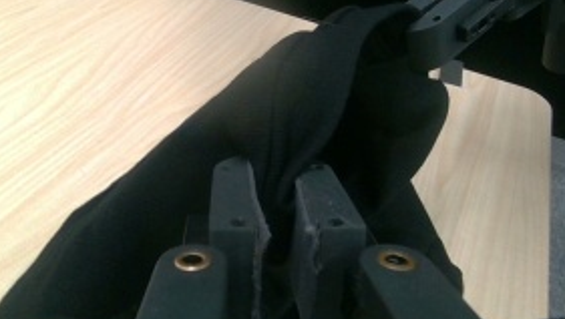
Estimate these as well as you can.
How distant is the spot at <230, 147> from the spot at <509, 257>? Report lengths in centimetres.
Around 22.3 centimetres, point to point.
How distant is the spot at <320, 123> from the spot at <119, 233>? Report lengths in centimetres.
Around 6.9 centimetres, point to point.
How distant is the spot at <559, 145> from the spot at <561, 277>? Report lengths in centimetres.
Around 48.0 centimetres, point to point.
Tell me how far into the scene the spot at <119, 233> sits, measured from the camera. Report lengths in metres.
It's about 0.129 metres away.
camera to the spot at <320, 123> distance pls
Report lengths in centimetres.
I'd say 11.9 centimetres.
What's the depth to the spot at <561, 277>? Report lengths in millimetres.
It's roughly 1165 millimetres from the lens.
